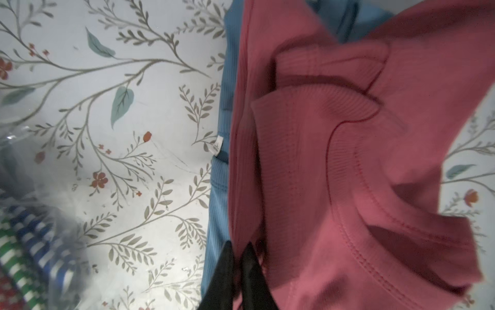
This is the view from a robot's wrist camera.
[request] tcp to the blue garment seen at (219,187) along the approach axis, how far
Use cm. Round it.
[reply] 5 cm
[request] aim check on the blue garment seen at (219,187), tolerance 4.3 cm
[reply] yes
